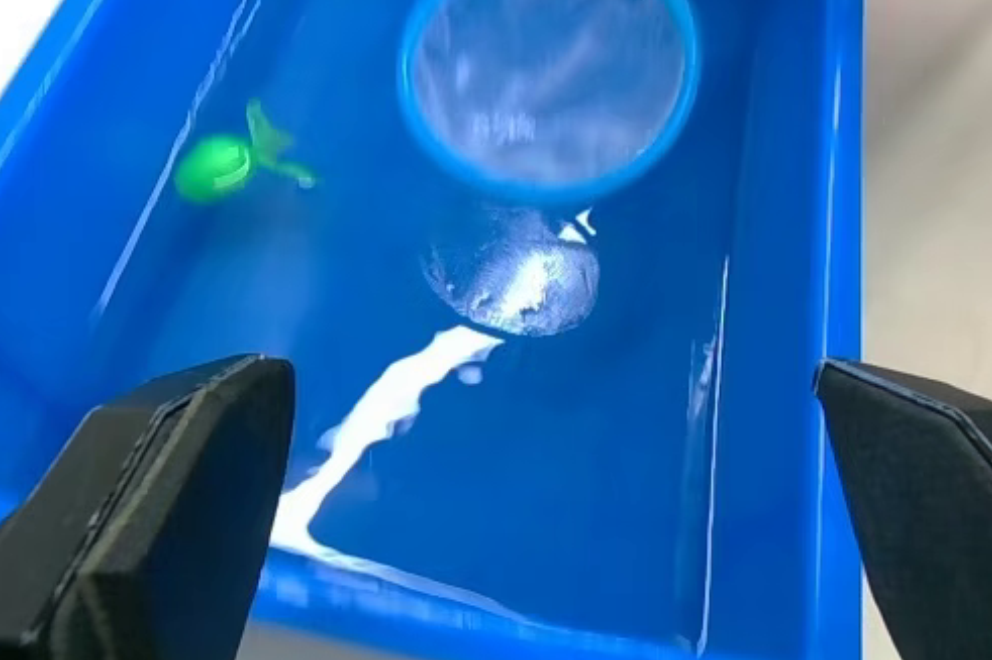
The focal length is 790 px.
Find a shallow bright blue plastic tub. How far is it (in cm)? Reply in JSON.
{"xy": [586, 434], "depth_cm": 19.3}
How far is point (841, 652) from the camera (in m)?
0.12
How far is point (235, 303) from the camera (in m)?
0.21
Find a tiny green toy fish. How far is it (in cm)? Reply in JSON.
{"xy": [219, 166], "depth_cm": 21.1}
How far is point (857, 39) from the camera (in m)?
0.18
